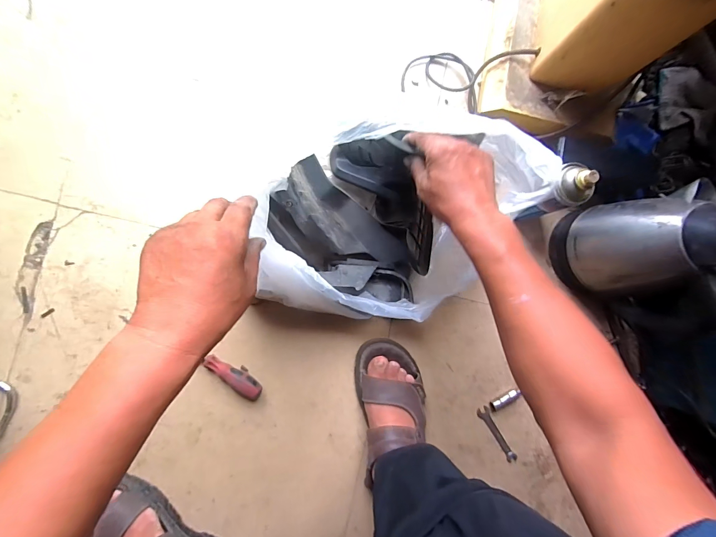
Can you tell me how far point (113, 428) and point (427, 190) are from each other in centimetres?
36.6

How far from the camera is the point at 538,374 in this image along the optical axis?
32.2cm

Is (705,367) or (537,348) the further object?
(705,367)

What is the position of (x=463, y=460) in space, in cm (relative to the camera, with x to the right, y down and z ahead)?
(19.6, 35.8, 62.8)

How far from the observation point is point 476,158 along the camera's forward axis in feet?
1.288

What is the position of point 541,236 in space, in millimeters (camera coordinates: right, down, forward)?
(359, -62, 658)

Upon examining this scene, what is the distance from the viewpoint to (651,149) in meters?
0.661

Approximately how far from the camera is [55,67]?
582 mm

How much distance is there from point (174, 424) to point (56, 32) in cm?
71.8

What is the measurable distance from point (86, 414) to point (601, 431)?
380 millimetres

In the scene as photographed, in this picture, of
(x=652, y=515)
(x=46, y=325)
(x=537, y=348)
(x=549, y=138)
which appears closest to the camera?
(x=652, y=515)

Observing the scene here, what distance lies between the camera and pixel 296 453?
1.977ft

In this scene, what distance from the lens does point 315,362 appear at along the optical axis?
60.3 centimetres

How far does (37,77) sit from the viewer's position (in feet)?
1.903

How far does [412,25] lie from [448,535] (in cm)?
84.6

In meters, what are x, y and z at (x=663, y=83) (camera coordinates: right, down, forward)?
(0.600, -0.364, 0.661)

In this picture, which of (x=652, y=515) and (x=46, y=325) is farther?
(x=46, y=325)

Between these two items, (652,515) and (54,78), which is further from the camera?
(54,78)

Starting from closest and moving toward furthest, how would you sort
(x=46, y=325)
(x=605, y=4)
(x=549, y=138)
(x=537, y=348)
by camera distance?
1. (x=537, y=348)
2. (x=605, y=4)
3. (x=46, y=325)
4. (x=549, y=138)

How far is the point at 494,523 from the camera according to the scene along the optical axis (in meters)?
0.212

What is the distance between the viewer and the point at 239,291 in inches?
11.03

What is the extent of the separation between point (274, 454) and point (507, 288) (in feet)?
1.636

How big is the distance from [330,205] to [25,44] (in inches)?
23.47
